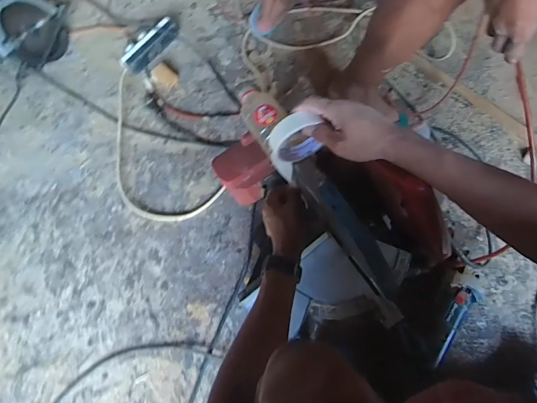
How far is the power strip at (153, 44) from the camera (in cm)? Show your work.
Opposite edges: (173, 15), (125, 68)
Actual span across the view ~ 21.0 cm
Span in the image = sqrt((173 - 125)**2 + (68 - 15)**2) = 72 px
Focal length ~ 370 px
Distance = focal length * actual span / span in the image = 370 * 21.0 / 72 = 107.9 cm
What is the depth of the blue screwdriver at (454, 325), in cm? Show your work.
Opposite edges: (475, 292), (434, 365)
Actual span across the view ~ 16.1 cm
Span in the image = sqrt((475 - 434)**2 + (365 - 292)**2) = 84 px
Distance = focal length * actual span / span in the image = 370 * 16.1 / 84 = 70.9 cm
